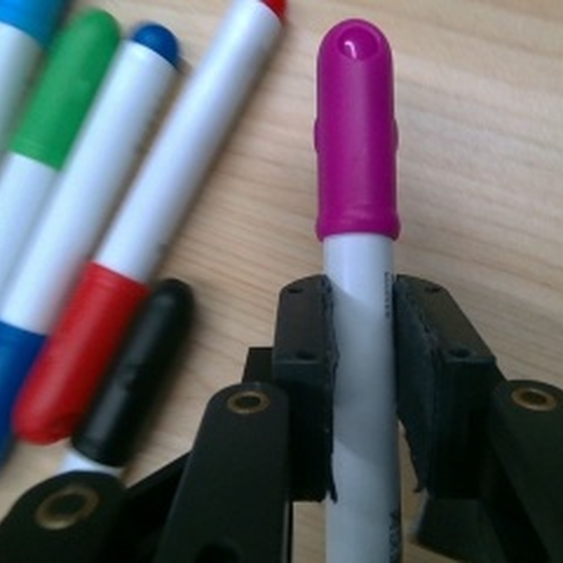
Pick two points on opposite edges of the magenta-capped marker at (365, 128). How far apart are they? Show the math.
Physical span ≈ 1.5 cm
Endpoints: (315, 130), (394, 128)
Apparent span = sqrt((394 - 315)^2 + (130 - 128)^2) = 79 px
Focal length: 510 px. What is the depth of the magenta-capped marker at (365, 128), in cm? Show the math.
Depth = focal length * physical span / apparent span = 510 * 1.5 / 79 = 9.7 cm
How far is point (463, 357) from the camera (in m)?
0.073
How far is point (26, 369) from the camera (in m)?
0.129
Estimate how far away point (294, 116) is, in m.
0.146
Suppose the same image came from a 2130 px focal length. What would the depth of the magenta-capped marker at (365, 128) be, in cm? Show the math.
Depth = focal length * physical span / apparent span = 2130 * 1.5 / 79 = 40.4 cm
